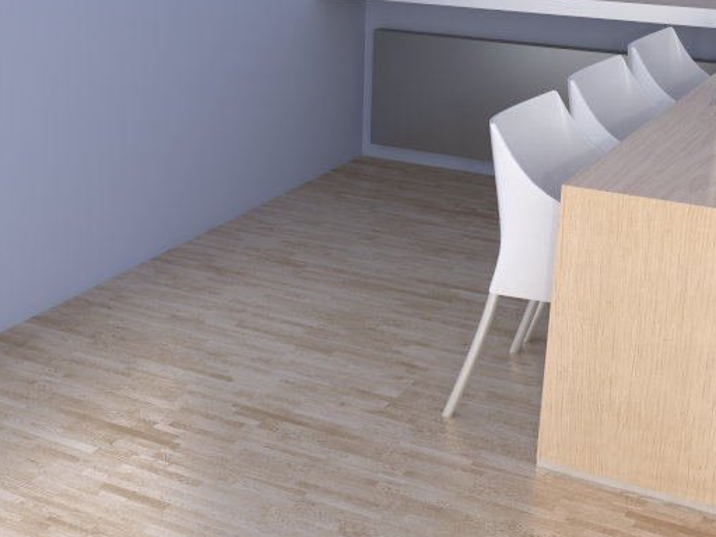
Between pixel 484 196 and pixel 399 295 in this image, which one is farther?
pixel 484 196

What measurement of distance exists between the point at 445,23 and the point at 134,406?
2682 mm

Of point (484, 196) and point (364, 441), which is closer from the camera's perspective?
point (364, 441)

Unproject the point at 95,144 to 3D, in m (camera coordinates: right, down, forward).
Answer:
(-0.85, -0.40, 4.02)

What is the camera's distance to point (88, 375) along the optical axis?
3.49 meters

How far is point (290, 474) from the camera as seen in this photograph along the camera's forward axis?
3.00 m

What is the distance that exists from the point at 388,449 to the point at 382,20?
9.29ft

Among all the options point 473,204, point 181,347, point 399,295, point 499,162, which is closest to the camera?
point 499,162

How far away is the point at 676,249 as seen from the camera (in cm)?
275

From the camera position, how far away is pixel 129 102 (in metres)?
4.14

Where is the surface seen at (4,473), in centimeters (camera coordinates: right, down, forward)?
(-86, 50, 296)

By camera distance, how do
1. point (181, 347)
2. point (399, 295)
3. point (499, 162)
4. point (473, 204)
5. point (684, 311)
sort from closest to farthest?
point (684, 311), point (499, 162), point (181, 347), point (399, 295), point (473, 204)

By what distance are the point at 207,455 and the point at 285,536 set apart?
0.42 m

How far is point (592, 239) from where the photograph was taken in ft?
9.30

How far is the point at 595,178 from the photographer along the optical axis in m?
2.88

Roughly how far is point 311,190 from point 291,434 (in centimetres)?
216

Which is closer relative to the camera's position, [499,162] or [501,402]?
[499,162]

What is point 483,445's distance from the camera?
3.17m

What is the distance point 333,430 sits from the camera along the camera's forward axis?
3224mm

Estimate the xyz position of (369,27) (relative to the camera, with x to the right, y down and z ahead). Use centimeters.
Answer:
(5, -106, 555)

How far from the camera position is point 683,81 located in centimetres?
439

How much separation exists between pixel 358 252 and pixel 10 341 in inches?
53.8

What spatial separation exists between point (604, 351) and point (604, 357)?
1cm
